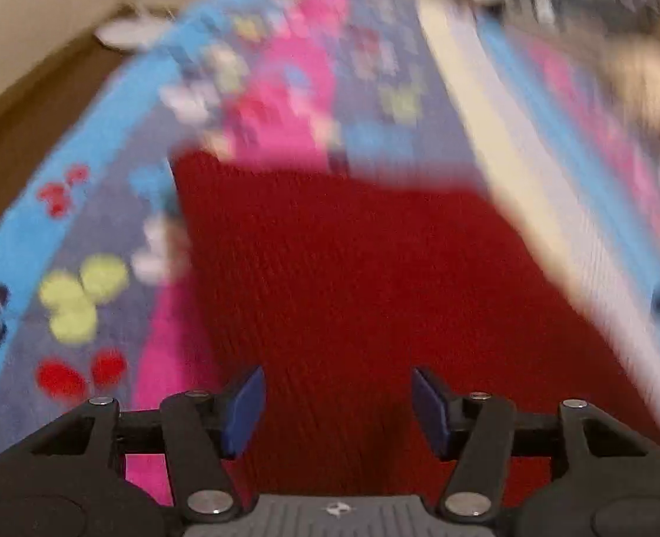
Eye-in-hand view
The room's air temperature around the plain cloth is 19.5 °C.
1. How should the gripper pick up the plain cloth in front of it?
Pinch it gently by an edge or corner and lift slowly so it doesn't bunch up or drag the cover beneath it.
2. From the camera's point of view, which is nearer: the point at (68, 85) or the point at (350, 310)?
the point at (350, 310)
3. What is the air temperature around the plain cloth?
19.5 °C
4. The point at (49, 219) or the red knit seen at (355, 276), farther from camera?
the point at (49, 219)
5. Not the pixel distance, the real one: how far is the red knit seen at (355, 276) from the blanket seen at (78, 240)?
21.6 centimeters
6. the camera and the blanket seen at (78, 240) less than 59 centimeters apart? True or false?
true
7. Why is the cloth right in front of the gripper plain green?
It's dark red, not green.
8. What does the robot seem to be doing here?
It seems to be handling or folding a piece of cloth laid on a colorful patterned cover.
